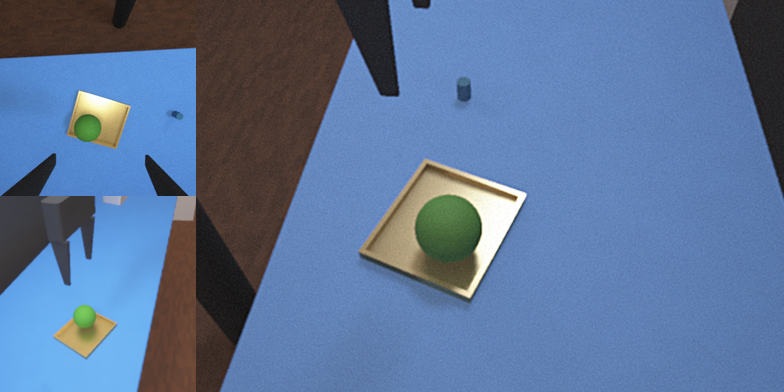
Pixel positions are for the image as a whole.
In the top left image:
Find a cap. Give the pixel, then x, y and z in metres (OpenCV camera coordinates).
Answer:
(177, 115), at (0.201, 0.044, 0.355)

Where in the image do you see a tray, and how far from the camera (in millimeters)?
[106, 114], 383 millimeters

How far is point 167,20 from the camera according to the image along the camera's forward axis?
0.916 m

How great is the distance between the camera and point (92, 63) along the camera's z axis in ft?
1.208

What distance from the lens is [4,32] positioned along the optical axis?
3.136ft

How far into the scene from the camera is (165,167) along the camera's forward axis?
0.404 metres

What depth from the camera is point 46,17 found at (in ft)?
3.069

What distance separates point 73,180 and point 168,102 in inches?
13.57

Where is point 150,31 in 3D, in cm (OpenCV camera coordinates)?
(34.6, -43.7, 92.8)

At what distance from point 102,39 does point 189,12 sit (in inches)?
23.12

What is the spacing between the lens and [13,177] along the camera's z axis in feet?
1.378

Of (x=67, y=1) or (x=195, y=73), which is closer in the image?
(x=195, y=73)

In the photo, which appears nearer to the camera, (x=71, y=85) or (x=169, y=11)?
(x=71, y=85)

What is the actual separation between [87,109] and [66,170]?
187 millimetres

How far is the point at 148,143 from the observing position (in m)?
0.395

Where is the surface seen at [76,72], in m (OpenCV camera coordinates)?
(-0.055, -0.065, 0.373)

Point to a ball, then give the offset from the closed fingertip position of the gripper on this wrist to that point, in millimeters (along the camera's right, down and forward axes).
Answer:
[87,127], offset (-26, -4, 156)

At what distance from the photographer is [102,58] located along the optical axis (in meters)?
0.366

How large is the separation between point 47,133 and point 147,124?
0.897ft
